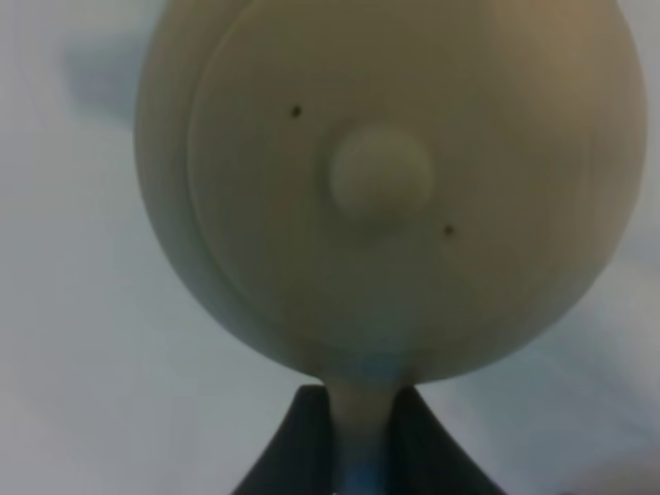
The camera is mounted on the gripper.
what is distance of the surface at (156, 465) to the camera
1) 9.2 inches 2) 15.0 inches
1) 9.2 inches
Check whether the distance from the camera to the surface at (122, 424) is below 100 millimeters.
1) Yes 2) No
2) No
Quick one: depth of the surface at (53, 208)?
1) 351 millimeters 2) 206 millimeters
2) 206 millimeters
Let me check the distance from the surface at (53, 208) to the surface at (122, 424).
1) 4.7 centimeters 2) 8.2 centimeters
2) 8.2 centimeters
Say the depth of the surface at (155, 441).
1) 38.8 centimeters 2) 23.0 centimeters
2) 23.0 centimeters
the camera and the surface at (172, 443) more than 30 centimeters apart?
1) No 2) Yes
1) No
